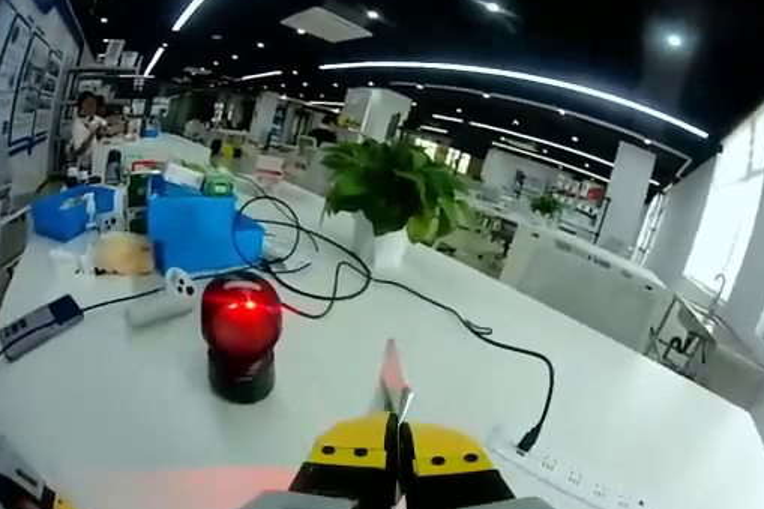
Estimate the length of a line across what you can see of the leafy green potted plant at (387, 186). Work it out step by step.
True size ≈ 26.9 cm
Opposite edges: (357, 143), (427, 243)
Size in the image = √((427 - 357)² + (243 - 143)²) = 122 px
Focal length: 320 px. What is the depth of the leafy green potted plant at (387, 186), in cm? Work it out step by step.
Distance = focal length · true size / size in the image = 320 · 26.9 / 122 = 70.6 cm
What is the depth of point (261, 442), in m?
0.25
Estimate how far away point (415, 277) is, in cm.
78.9
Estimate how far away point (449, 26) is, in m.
2.84
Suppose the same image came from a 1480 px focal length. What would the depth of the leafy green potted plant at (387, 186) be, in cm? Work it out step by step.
Distance = focal length · true size / size in the image = 1480 · 26.9 / 122 = 326.3 cm
